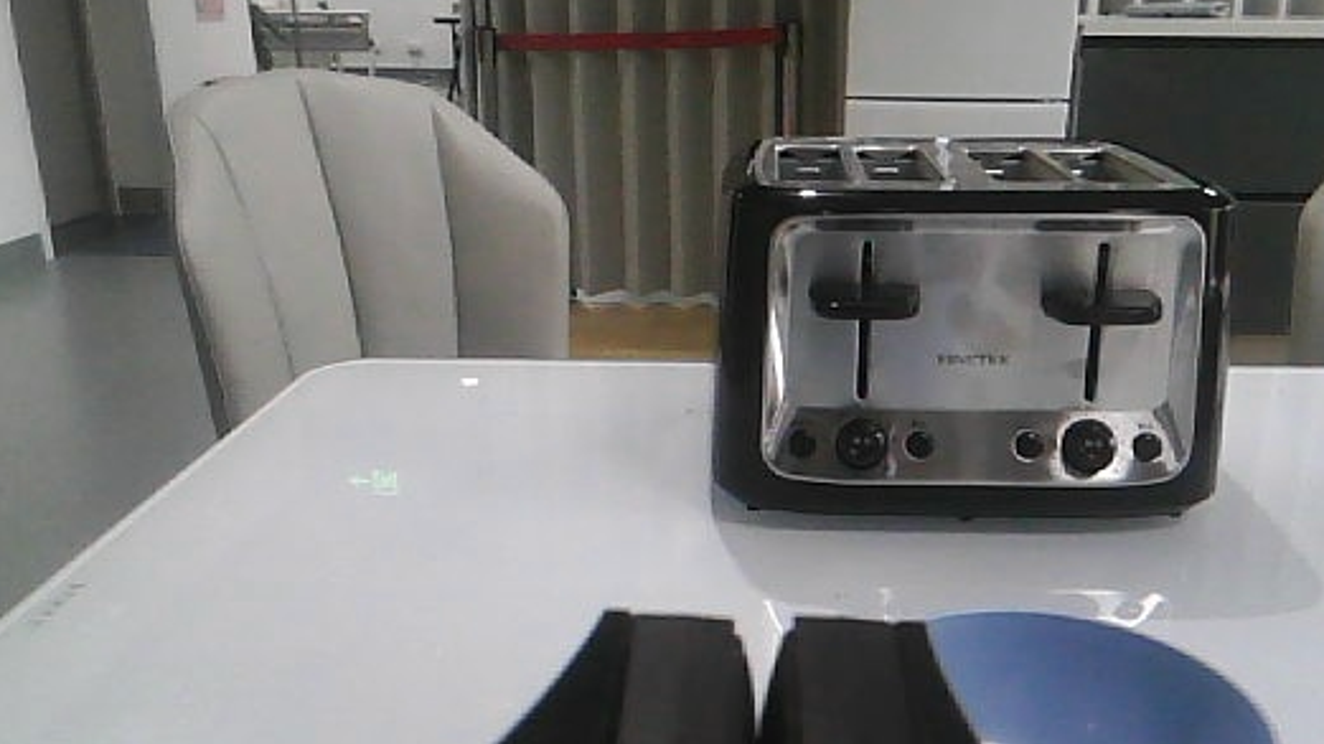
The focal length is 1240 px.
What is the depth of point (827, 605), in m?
0.568
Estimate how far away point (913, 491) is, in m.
0.636
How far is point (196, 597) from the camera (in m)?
0.572
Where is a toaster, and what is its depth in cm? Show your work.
Position in the image: (969, 328)
Edges: (719, 321), (1225, 332)
Span in pixels = √((1225 − 719)² + (332 − 321)²) = 506 px
Actual span ≈ 25.3 cm
Distance from the camera = focal length × actual span / span in pixels = 1240 × 25.3 / 506 = 62.0 cm
